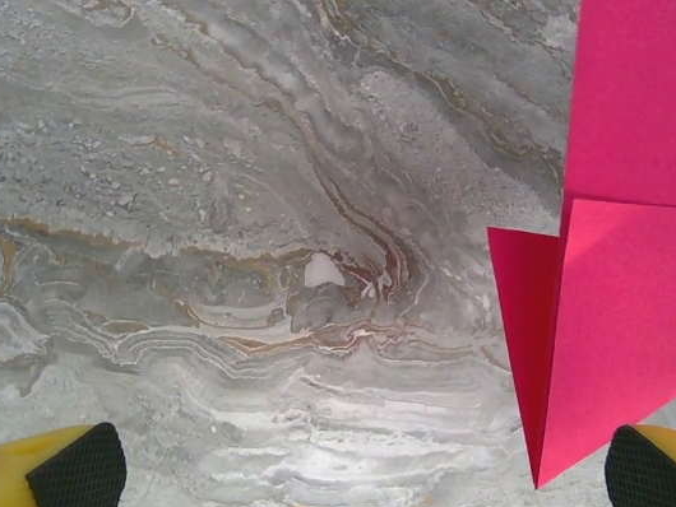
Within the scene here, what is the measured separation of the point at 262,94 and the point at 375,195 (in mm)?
80

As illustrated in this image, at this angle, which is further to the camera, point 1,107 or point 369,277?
point 369,277

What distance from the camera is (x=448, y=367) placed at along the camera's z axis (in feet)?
0.890

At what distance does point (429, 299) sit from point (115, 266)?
0.159 meters

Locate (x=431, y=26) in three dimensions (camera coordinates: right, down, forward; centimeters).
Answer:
(6.2, -14.9, 32.8)

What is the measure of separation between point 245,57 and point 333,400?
181 mm

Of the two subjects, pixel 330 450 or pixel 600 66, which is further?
pixel 330 450

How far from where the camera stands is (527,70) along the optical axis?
0.358 meters

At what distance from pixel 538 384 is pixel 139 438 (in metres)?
0.156

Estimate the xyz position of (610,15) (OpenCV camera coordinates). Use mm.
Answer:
(84, -73, 151)

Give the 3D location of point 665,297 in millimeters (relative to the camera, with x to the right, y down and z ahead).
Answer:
(101, 14, 150)

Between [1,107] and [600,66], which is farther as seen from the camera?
[1,107]

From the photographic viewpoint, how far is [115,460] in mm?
93

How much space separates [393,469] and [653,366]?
13.8cm

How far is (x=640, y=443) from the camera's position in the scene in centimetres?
8.0

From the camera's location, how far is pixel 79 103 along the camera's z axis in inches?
8.84

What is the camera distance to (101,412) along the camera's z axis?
200mm

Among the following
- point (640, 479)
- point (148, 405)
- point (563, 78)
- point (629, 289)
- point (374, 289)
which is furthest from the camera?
point (563, 78)

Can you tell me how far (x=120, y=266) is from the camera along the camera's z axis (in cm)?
21.6

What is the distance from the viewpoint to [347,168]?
0.900ft

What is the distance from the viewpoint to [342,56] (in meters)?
0.291

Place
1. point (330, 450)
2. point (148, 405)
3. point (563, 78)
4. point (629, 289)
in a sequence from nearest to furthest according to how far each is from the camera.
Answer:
point (629, 289) → point (148, 405) → point (330, 450) → point (563, 78)

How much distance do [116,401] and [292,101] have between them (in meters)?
0.169
